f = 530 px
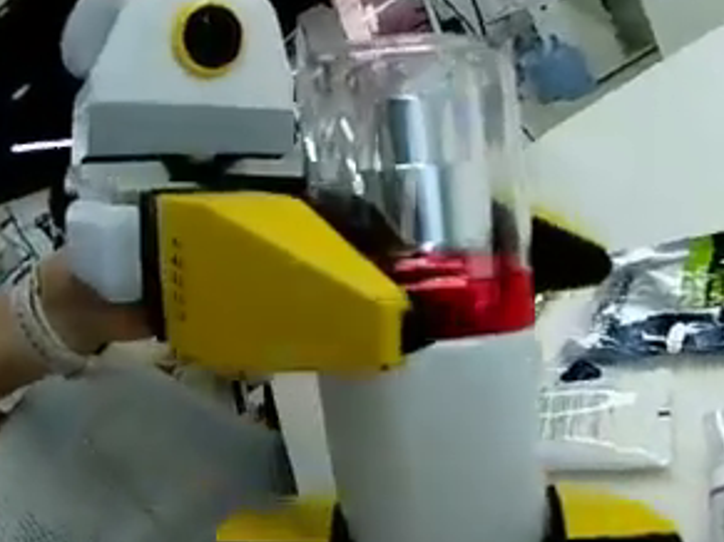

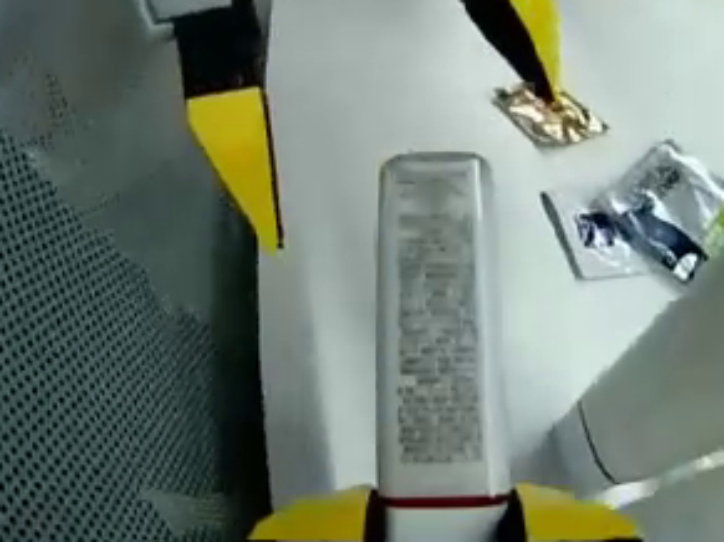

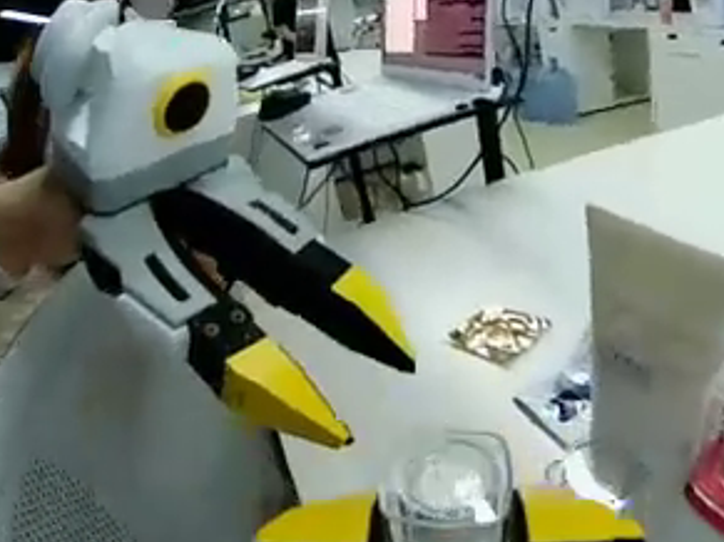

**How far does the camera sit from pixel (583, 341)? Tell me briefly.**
About 36.4 centimeters.

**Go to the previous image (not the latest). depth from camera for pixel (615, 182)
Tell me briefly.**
About 28.9 centimeters from the camera.

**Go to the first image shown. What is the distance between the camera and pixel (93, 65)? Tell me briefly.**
Roughly 14.5 centimeters.

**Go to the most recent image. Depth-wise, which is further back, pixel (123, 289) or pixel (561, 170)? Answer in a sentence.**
It would be pixel (561, 170).

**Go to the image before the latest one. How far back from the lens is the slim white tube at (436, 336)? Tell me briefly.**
Around 11.3 centimeters.

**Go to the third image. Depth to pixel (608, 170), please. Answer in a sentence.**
The depth is 65.0 centimeters.

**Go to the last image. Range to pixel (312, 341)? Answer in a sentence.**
Its depth is about 46.0 centimeters.

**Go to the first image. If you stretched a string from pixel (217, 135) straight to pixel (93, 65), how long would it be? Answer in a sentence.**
I get 5.0 centimeters.

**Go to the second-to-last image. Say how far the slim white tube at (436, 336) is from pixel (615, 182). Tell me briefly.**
23.4 centimeters or so.

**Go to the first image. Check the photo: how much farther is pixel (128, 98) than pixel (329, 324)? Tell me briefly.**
About 7.7 centimeters further away.

